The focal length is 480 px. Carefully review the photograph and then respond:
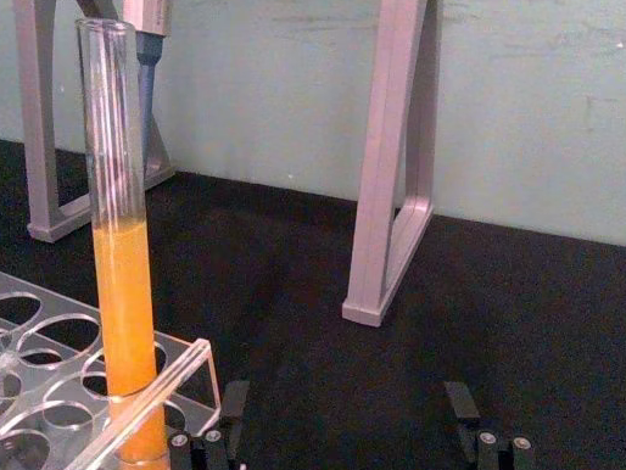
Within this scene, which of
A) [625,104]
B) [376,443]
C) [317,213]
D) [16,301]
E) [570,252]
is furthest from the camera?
[317,213]

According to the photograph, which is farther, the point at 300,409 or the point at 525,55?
the point at 525,55

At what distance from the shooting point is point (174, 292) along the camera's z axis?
33.9 centimetres

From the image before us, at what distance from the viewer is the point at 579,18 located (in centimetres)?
33.6

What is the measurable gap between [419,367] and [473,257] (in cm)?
13.2

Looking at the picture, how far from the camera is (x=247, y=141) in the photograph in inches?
19.29

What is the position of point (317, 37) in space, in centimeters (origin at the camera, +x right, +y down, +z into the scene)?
(0.4, -17.1, 41.6)

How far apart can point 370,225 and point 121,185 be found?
0.532 feet

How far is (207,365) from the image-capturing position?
0.617 ft

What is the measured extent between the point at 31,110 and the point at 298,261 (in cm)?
23.5

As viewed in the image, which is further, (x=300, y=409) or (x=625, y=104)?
(x=625, y=104)

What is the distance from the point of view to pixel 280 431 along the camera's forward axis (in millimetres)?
236

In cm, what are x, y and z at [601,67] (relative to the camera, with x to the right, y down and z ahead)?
(20.9, -12.2, 34.3)

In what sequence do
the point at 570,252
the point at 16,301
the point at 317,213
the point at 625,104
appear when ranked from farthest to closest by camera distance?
1. the point at 317,213
2. the point at 570,252
3. the point at 625,104
4. the point at 16,301

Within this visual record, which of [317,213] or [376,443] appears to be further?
[317,213]

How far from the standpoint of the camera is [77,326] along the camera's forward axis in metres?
0.301

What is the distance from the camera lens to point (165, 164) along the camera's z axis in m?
0.514

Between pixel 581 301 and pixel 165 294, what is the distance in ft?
0.944

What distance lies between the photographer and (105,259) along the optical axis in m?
0.161

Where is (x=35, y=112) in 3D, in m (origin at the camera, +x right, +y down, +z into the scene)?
(-0.211, -0.093, 0.370)

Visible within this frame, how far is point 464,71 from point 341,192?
159 mm

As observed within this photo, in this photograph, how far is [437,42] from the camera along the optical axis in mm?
312

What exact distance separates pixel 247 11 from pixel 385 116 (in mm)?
232
